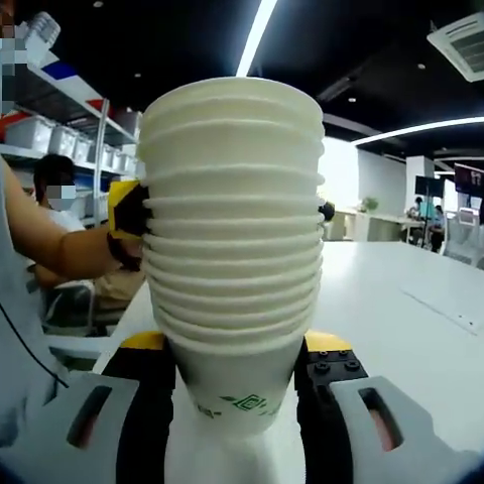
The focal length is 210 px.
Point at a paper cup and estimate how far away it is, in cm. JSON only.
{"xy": [179, 266], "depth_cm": 6.2}
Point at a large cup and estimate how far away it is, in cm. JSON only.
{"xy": [236, 382], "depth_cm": 6.7}
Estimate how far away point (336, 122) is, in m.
3.872
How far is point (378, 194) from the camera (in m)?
5.137
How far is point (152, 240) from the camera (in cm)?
6.6
